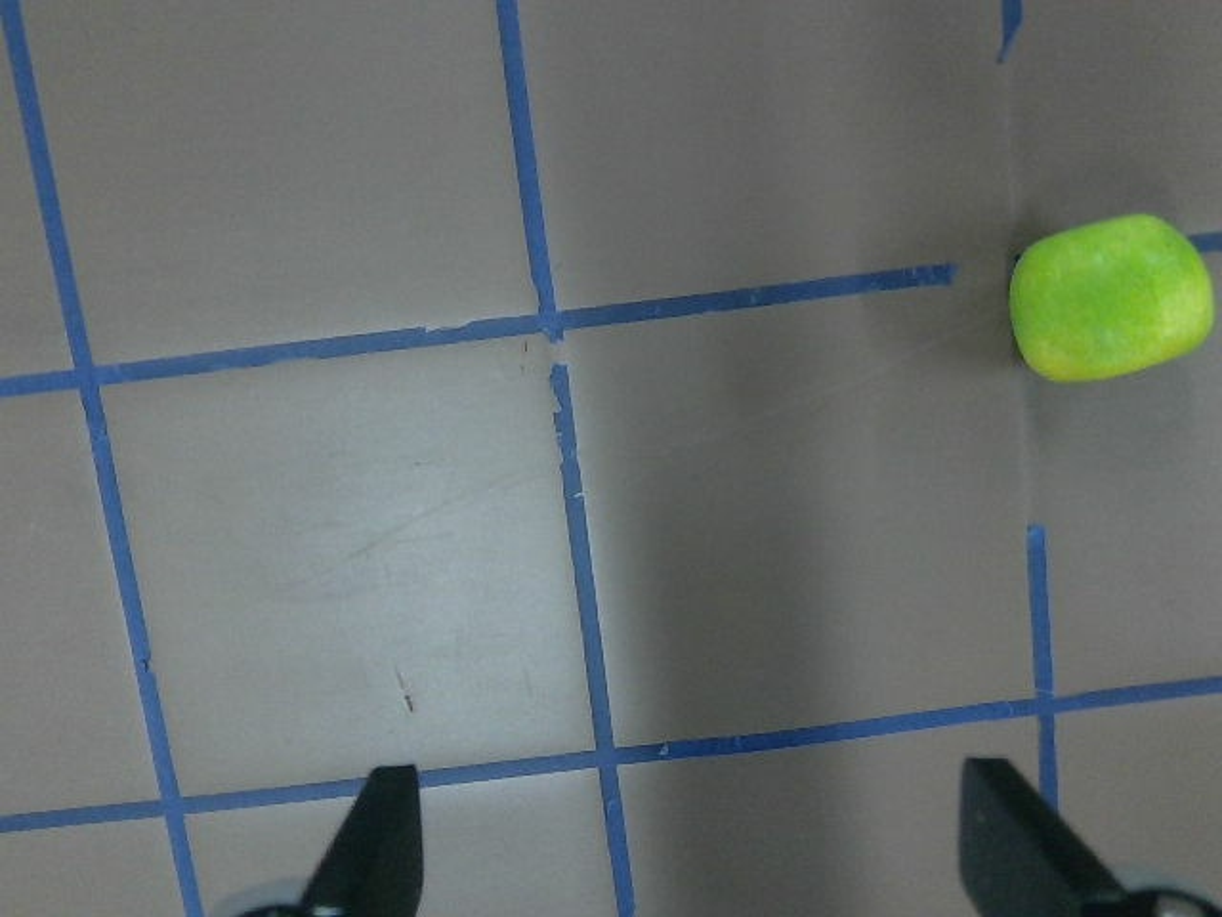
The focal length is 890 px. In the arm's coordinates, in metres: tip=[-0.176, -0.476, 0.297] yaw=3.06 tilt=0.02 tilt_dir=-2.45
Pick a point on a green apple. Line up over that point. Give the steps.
Green apple: pixel (1114, 295)
Where the gripper would land: (637, 512)
Offset right in the image: about 0.204 m
Offset up in the image: about 0.102 m
Image right, in the arm's axes = (cos(yaw), sin(yaw)) = (cos(3.06), sin(3.06)) = (-0.997, 0.082)
Image up, in the arm's axes = (-sin(yaw), cos(yaw)) = (-0.082, -0.997)
Move = offset right * image right + offset up * image up = 0.204 * (-0.997, 0.082) + 0.102 * (-0.082, -0.997) = (-0.212, -0.085) m
Target = tip + move = (-0.176, -0.476) + (-0.212, -0.085) = (-0.388, -0.561) m
Distance to move = sqrt((-0.212)^2 + (-0.085)^2) = 0.228 m
Lined up already (within 0.02 m)? 0.228 >= 0.02, so no
